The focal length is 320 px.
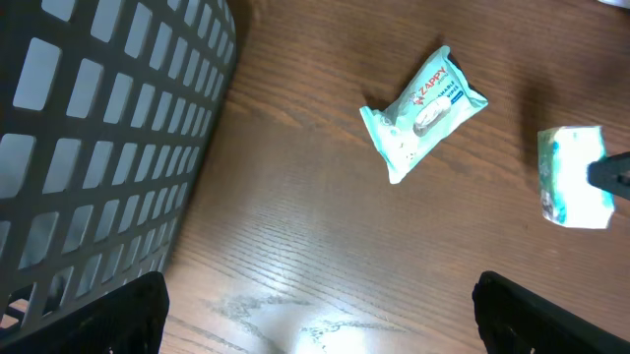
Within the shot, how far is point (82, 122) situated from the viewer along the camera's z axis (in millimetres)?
147

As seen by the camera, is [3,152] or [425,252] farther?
[425,252]

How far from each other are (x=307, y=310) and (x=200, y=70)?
266 mm

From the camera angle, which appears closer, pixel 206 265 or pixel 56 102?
pixel 56 102

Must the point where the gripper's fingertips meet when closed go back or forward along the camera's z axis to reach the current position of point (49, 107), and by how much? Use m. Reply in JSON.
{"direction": "forward", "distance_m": 0.031}

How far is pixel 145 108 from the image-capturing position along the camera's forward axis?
0.197m

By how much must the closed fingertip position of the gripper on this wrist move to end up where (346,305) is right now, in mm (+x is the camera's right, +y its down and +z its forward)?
(31, 106, 254)

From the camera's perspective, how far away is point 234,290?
14.10 inches

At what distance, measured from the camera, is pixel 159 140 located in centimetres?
23.2

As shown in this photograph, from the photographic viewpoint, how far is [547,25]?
1.065 ft

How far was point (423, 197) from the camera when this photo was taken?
339mm

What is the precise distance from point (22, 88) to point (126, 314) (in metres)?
0.092

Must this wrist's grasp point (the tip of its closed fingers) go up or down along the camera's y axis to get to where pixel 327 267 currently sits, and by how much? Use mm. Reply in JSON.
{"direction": "down", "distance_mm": 65}

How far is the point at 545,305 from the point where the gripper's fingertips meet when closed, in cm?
5.7

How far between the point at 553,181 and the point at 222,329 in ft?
1.171

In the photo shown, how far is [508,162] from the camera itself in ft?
1.088

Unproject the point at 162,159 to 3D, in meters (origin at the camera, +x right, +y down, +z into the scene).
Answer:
(-0.123, -0.014, 0.251)

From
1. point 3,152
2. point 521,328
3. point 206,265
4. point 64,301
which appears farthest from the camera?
point 206,265

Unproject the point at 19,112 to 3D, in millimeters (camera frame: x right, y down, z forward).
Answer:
(-107, -23, 113)

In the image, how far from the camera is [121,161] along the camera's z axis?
0.192 meters

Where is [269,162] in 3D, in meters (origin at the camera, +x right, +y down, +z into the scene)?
(-0.054, -0.017, 0.350)

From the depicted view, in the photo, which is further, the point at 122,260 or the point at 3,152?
the point at 122,260

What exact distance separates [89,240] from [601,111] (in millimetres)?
457

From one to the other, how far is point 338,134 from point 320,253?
0.131m

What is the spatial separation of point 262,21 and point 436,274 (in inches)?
13.09

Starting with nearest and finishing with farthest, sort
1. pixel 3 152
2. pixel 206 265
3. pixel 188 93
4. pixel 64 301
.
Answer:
pixel 3 152, pixel 64 301, pixel 188 93, pixel 206 265

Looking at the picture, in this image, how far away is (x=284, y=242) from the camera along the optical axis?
13.87 inches
